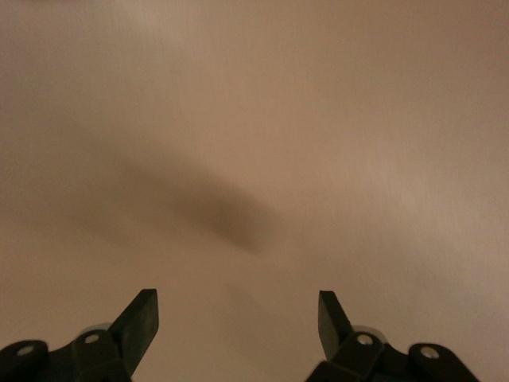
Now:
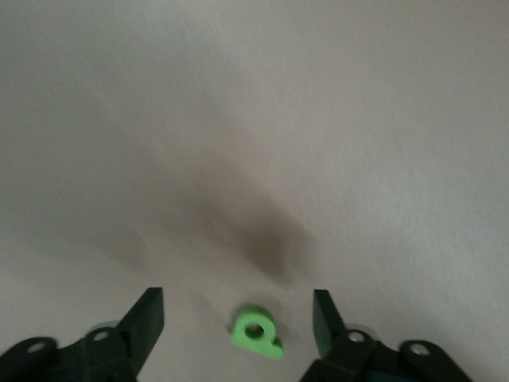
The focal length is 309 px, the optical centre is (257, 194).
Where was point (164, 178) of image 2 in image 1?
[294, 366]
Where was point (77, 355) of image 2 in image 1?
on the gripper
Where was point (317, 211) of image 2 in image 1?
hidden
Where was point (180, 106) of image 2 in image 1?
[300, 319]
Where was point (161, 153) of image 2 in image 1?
[289, 351]
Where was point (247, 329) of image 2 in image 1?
out of view
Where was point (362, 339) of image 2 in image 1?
on the gripper
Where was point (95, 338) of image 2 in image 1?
on the gripper
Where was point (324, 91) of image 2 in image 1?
[401, 292]
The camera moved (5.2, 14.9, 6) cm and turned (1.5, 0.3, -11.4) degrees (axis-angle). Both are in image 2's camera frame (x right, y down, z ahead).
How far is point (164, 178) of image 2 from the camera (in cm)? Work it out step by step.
In image 1: (294, 366)
Lens distortion: small
Corrected for the turn = (294, 366) rotated by (-1.5, -0.3, 11.4) degrees = (257, 380)
Parallax in y = 380 − 178 = 202 px
Pixels from centre = 380 − 194 = 186 px
Depth = (focal length × move down − pixels from centre × move ahead) ÷ parallax = (309 × 14.9 − 186 × 6) ÷ 202 = (4604.1 − 1116) ÷ 202 = 3488.1 ÷ 202 = 17.3 cm
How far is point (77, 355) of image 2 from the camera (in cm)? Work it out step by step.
In image 1: it moves with the camera, so can't triangulate
Estimated depth ≈ 10.5 cm
